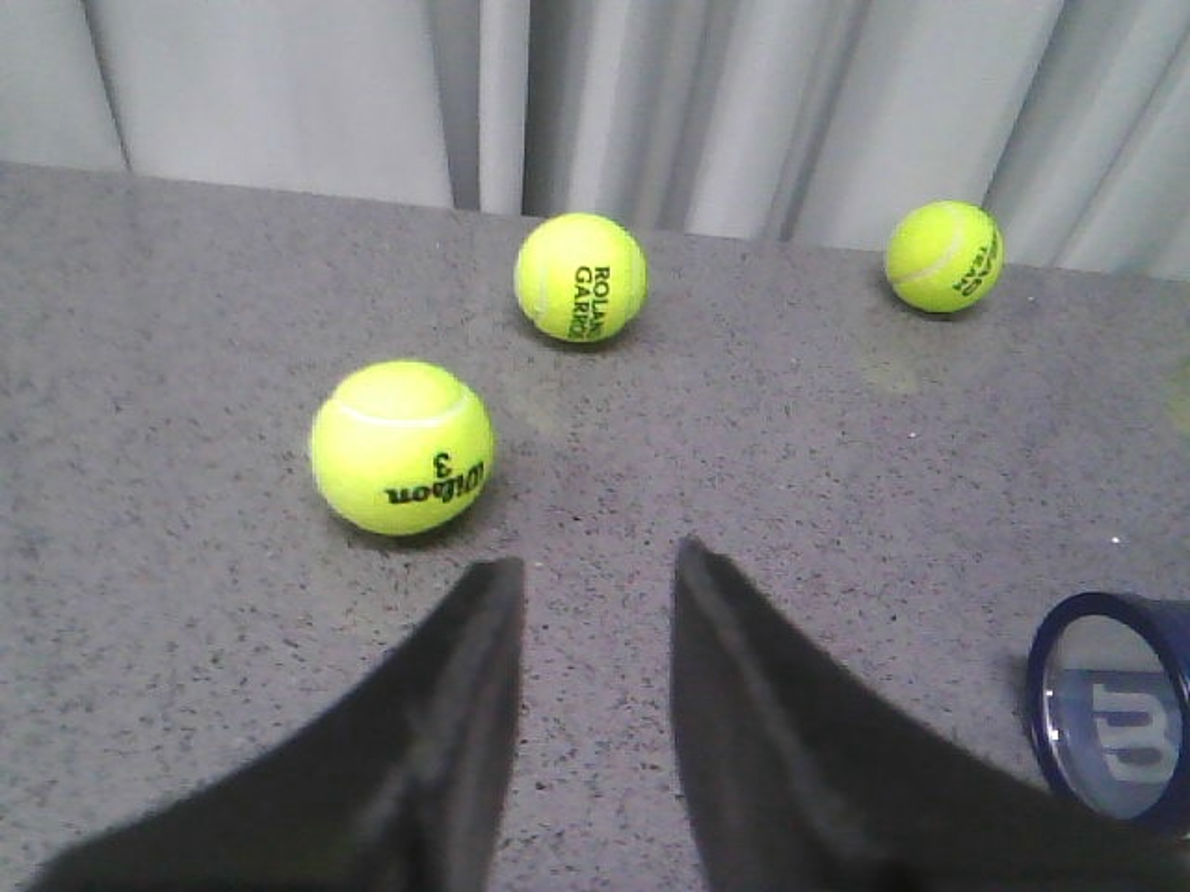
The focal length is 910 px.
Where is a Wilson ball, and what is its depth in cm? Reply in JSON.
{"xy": [404, 448], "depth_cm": 32.7}
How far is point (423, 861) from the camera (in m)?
0.068
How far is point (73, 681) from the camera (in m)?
0.302
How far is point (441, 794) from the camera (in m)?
0.072
